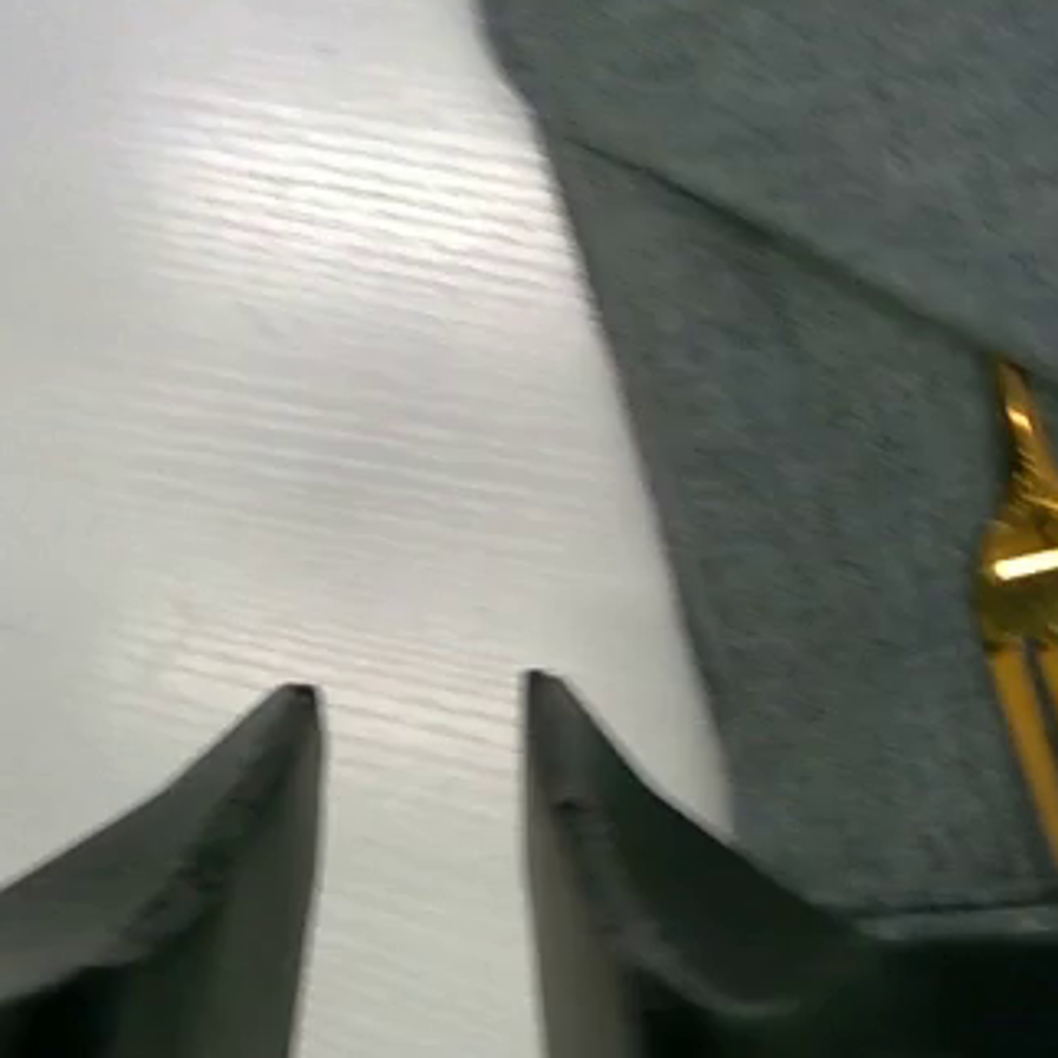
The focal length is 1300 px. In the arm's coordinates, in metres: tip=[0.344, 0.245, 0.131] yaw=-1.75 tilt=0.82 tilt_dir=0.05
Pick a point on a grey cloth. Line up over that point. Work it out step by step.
Grey cloth: at (791, 11)
Spot straight below the gripper: (564, 599)
Offset right in the image ≈ 0.042 m
Offset up in the image ≈ 0.096 m
Image right, in the arm's axes = (cos(yaw), sin(yaw)) = (cos(-1.75), sin(-1.75)) = (-0.178, -0.984)
Image up, in the arm's axes = (-sin(yaw), cos(yaw)) = (0.984, -0.178)
Move = offset right × image right + offset up × image up = 0.042 × (-0.178, -0.984) + 0.096 × (0.984, -0.178) = (0.087, -0.058) m
Goal = tip + move = (0.344, 0.245) + (0.087, -0.058) = (0.431, 0.187) m
Length of the move = √(0.087² + (-0.058)²) = 0.105 m
Already lined up (within 0.02 m)? 0.105 ≥ 0.02, so no
